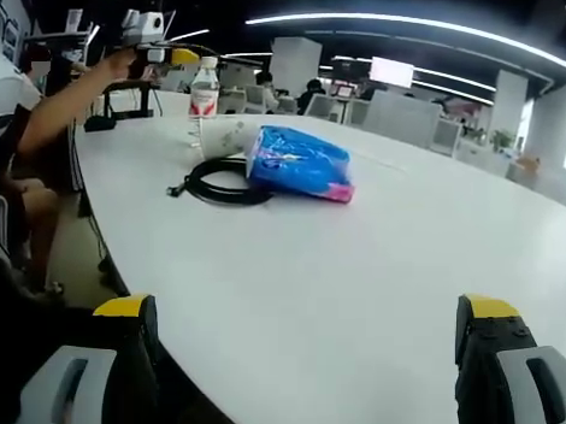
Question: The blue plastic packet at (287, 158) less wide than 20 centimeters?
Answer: Yes

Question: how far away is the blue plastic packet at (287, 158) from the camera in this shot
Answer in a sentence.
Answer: The blue plastic packet at (287, 158) has a depth from the camera of 31.4 centimeters.

